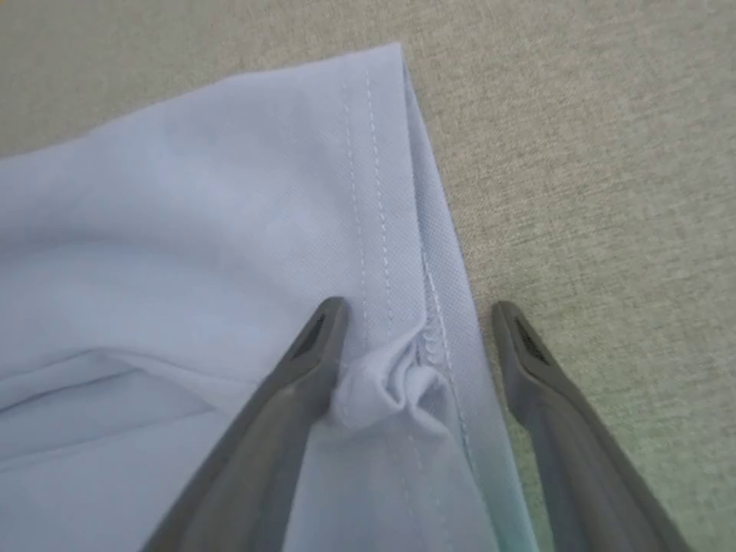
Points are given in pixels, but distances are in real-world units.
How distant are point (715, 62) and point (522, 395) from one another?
105 millimetres

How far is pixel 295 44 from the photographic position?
0.461 ft

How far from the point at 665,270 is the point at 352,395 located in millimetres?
83

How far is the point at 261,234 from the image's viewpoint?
0.375ft

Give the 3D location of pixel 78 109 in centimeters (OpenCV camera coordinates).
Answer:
(-13.0, -7.5, 17.7)

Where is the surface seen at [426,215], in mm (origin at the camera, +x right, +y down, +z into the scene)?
(17, -17, 106)

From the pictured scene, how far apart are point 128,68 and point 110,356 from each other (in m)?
0.13

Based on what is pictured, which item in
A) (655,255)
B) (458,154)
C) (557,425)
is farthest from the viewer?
(458,154)

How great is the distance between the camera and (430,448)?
0.09 metres

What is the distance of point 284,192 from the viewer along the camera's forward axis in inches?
4.58

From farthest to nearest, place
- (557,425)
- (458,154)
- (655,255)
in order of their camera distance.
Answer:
(458,154) → (655,255) → (557,425)

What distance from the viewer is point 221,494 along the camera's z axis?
59mm

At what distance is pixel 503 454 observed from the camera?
3.62 inches

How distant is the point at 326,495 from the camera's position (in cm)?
10.1

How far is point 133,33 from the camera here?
0.18 meters

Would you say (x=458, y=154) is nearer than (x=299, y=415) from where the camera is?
No

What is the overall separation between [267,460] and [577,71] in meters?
0.12

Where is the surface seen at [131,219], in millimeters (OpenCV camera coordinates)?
(-74, -18, 125)

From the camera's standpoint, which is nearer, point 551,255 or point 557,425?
point 557,425

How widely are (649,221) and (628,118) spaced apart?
0.098 ft

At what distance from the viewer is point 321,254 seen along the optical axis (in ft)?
0.36

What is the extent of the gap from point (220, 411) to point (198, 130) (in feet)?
0.28
